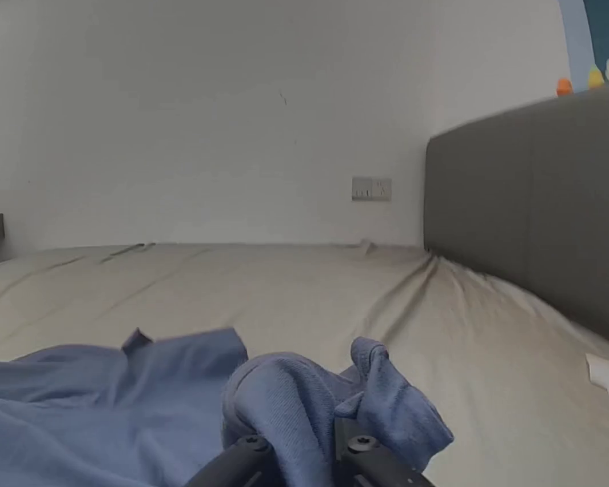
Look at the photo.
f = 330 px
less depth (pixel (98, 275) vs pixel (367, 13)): Pixel (98, 275).
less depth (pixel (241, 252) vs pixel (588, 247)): Pixel (588, 247).
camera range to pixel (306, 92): 1321 mm.
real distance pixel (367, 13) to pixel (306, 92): 508 mm.
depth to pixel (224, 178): 1367 mm.
